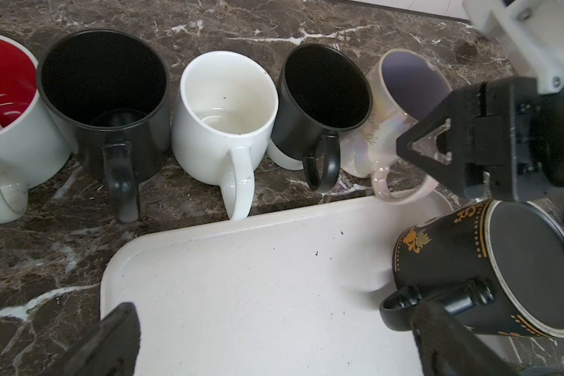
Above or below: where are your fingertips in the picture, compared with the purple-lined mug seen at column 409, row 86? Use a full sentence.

In the picture, the fingertips are below the purple-lined mug seen at column 409, row 86.

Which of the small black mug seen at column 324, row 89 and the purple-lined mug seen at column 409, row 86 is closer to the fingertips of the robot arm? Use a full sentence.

Relative to the fingertips, the closer of the small black mug seen at column 324, row 89 and the purple-lined mug seen at column 409, row 86 is the small black mug.

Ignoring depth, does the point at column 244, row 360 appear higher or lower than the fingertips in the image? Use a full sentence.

In the image, the point at column 244, row 360 appears lower than the fingertips.

